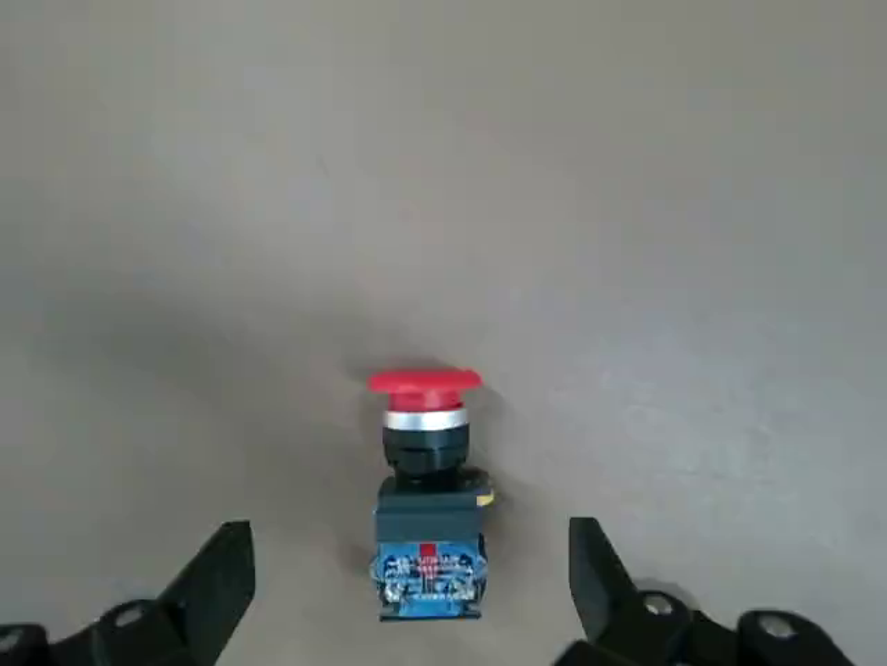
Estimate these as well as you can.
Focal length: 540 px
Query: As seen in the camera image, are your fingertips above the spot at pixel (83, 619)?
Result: yes
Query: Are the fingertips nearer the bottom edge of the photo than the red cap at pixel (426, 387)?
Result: yes
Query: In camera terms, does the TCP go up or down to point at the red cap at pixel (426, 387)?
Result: up
